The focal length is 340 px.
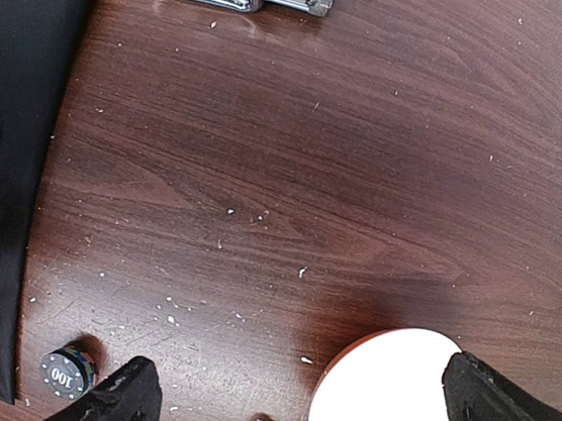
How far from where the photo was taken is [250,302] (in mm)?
240

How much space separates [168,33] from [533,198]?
0.362 meters

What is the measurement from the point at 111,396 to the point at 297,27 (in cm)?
27.3

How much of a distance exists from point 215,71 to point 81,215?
0.493ft

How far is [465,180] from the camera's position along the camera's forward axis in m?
0.261

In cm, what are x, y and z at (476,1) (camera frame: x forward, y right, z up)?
(27.4, 20.6, 22.1)

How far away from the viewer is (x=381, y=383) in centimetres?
19.2

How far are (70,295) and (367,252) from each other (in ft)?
0.758

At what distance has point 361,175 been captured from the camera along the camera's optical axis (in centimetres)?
25.2

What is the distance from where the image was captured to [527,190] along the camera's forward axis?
269 millimetres

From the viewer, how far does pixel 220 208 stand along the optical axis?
0.241 m

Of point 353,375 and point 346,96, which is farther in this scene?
point 346,96

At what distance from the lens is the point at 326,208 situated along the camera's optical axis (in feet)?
0.815

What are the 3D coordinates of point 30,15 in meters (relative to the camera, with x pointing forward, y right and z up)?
(0.191, -0.201, 0.151)

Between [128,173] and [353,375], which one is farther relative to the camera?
[128,173]

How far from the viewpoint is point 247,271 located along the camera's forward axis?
24.1 centimetres

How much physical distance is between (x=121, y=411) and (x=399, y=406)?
0.188m

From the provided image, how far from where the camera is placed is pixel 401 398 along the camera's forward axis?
0.195m

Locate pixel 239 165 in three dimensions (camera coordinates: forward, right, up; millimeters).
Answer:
(244, -30, 32)

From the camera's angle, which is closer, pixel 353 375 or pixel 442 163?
pixel 353 375

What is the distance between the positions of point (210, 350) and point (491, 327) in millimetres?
243
